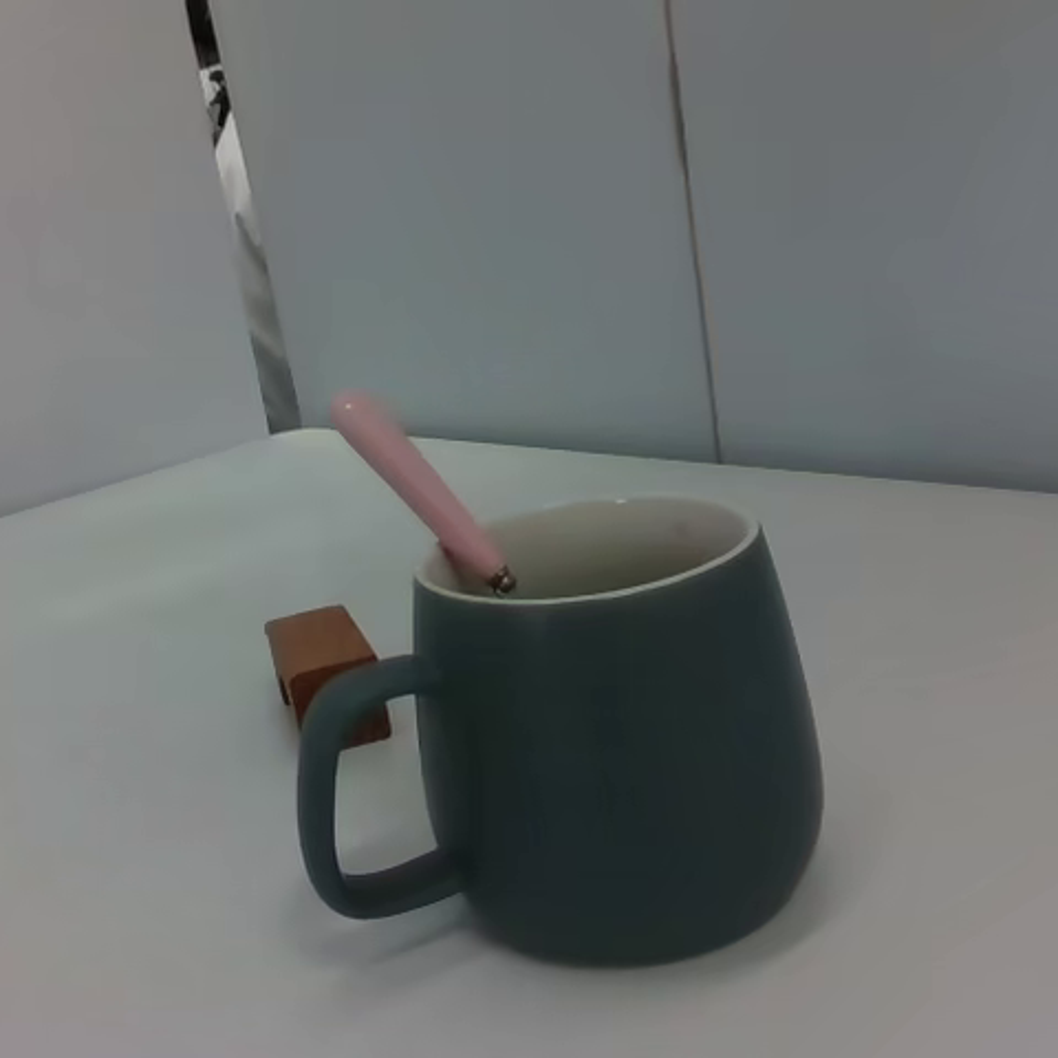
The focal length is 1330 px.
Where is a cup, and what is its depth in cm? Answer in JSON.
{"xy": [620, 750], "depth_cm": 27.5}
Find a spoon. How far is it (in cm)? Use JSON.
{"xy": [417, 490], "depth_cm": 32.0}
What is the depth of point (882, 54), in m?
0.554
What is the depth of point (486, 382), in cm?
82.8
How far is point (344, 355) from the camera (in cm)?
94.0
